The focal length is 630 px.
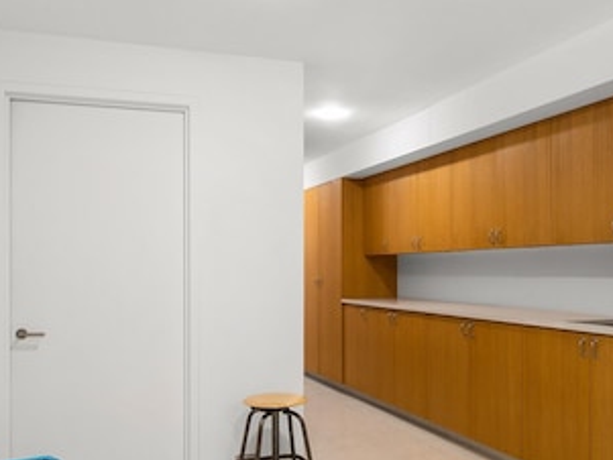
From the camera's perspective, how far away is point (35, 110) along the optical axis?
3.57m

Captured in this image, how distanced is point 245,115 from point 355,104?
1401mm

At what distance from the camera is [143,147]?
3.73m

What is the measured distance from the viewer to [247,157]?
388 cm

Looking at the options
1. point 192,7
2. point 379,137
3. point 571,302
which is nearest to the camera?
point 192,7

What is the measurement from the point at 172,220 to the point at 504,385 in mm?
2327

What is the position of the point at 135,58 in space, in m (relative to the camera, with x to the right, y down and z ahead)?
(-0.98, -0.97, 3.72)

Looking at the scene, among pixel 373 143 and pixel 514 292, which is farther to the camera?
pixel 373 143

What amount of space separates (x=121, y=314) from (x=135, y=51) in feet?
4.94

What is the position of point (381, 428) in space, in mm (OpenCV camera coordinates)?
(611, 1613, 5014)

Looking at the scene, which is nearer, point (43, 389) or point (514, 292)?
point (43, 389)

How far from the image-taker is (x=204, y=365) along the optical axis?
370cm

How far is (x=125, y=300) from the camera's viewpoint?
3.63m

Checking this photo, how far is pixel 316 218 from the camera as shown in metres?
7.10

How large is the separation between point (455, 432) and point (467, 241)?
1.43m

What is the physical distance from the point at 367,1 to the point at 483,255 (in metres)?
2.83

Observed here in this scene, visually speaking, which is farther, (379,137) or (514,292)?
(379,137)

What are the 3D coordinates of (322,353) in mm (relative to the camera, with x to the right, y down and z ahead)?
(180, 1355, 6830)

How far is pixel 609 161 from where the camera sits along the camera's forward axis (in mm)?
3606

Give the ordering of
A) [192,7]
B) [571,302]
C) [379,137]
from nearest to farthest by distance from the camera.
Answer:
[192,7]
[571,302]
[379,137]

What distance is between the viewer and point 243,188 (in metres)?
3.86

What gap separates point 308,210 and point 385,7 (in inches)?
165

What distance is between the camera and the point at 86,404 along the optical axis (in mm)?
3520
